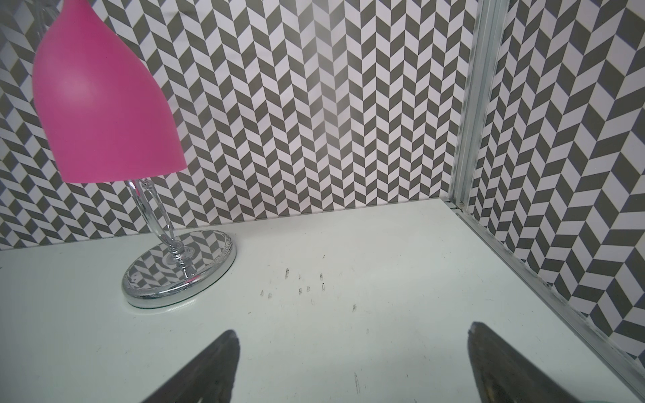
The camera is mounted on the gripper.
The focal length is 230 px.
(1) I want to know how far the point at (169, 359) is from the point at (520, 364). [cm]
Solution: around 30.0 centimetres
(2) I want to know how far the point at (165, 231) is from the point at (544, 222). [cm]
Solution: around 51.9 centimetres
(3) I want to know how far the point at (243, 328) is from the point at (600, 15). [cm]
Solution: around 49.1 centimetres
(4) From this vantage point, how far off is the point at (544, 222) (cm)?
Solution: around 31.0 centimetres
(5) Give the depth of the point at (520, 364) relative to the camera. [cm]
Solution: around 7.0 centimetres
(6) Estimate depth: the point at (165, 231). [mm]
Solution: around 305 millimetres
